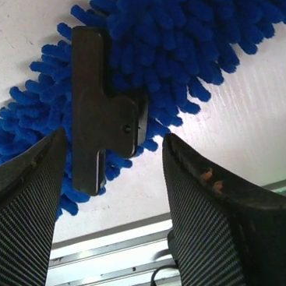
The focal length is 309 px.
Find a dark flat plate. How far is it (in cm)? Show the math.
Position in the image: (100, 116)
Endpoints: (71, 111), (147, 111)
Span in pixels = 147 - 71 = 76 px
Real span: about 4.5 cm
Depth = focal length * real span / span in pixels = 309 * 4.5 / 76 = 18.3 cm
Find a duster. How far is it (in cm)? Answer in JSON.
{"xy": [220, 13], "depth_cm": 15.2}
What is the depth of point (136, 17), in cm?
16.3
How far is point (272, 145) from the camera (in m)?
0.218
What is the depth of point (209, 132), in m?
0.218
